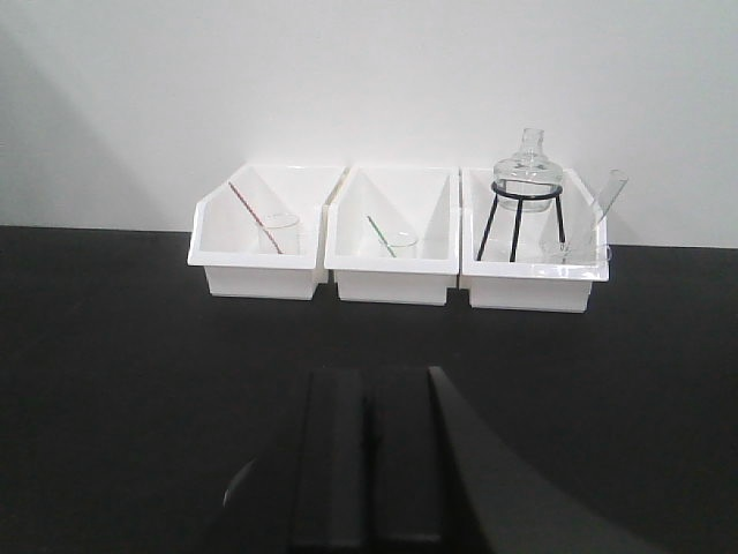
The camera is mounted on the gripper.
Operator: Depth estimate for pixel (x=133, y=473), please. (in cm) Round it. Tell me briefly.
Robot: From the lens, pixel (x=133, y=473) is about 44 cm away.
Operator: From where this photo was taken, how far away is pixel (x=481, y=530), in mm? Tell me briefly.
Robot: From the lens, pixel (x=481, y=530) is about 66 mm away.
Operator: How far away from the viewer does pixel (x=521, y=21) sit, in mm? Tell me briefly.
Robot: The estimated depth of pixel (x=521, y=21) from the camera is 725 mm.
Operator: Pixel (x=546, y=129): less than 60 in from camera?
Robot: yes
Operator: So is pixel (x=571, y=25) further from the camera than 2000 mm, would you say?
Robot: no
